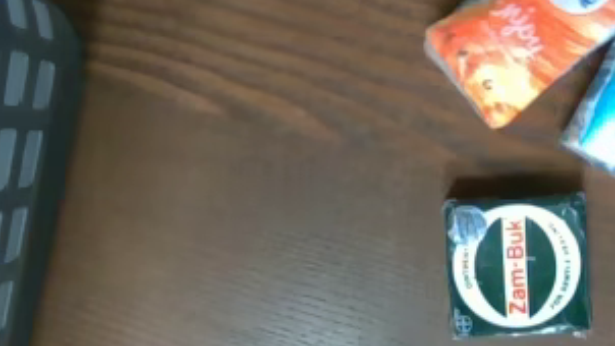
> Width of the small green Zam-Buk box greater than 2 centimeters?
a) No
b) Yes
b
